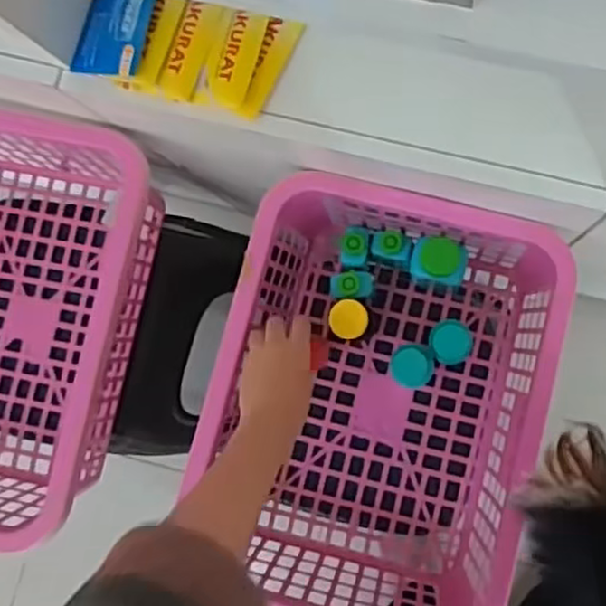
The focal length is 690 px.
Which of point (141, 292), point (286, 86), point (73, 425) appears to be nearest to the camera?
point (286, 86)

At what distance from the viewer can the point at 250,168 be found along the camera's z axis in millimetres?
922

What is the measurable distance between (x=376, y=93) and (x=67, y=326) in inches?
19.49

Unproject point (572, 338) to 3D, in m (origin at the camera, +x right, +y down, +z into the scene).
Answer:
(0.510, 0.067, 1.245)

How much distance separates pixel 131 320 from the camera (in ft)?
2.767

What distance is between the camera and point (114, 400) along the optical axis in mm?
839

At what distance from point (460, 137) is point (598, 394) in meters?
0.862

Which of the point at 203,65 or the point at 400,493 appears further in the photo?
the point at 400,493

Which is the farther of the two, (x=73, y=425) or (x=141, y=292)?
(x=141, y=292)

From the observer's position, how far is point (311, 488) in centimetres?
79.3

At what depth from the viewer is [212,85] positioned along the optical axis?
0.590 m

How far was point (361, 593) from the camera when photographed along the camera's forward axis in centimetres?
70.2

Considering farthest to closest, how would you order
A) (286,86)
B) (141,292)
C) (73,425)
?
(141,292) > (73,425) > (286,86)

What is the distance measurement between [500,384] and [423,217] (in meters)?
0.221

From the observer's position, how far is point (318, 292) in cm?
81.1

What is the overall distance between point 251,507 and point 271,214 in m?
0.278

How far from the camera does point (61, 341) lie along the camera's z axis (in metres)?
0.871

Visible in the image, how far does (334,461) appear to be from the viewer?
794mm

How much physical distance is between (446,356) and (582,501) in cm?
31.6

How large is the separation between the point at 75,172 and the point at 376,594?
1.920 ft

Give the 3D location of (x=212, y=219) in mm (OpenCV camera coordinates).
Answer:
(-155, -156, 1286)

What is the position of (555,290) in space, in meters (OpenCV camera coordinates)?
(0.245, -0.012, 0.635)

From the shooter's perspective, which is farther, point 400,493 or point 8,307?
point 8,307
